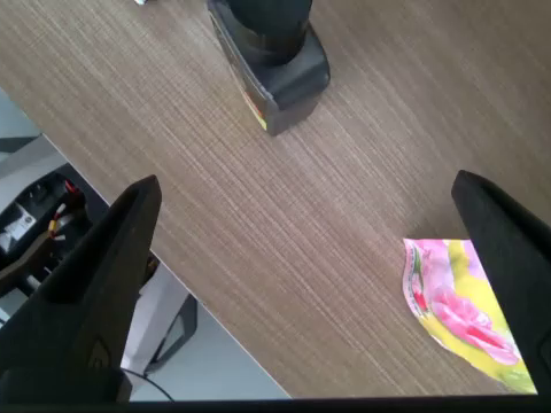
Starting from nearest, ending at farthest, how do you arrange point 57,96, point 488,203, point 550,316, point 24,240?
point 550,316
point 488,203
point 57,96
point 24,240

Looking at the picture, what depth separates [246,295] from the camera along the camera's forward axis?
26.3 centimetres

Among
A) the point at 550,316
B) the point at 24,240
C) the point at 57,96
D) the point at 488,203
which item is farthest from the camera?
the point at 24,240

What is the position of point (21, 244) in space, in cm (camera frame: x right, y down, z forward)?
(-56.6, 8.5, 82.6)

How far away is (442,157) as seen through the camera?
0.877 ft

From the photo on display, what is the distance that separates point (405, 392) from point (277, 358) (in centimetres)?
9.7

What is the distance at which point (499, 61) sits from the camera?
26.8 cm

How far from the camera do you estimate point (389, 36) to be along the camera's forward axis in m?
0.26

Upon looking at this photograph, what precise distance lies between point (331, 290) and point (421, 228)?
0.08 metres

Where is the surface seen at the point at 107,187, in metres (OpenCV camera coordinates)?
(-0.116, -0.013, 0.256)

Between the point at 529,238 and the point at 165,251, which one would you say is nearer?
the point at 529,238

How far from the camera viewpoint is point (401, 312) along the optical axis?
26.8 centimetres

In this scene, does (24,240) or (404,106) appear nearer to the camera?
(404,106)

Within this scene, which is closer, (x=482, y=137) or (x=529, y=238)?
(x=529, y=238)

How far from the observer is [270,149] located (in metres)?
0.26

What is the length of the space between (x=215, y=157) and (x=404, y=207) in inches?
5.43

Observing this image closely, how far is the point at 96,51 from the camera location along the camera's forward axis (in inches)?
10.00

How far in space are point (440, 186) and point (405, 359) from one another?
5.01 inches

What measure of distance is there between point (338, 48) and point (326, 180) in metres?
0.09

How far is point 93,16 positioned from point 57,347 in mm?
258

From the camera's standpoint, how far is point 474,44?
0.875 ft

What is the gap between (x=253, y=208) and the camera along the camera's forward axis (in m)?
0.26

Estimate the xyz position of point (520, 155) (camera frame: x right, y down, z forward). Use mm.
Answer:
(177, -37, 270)
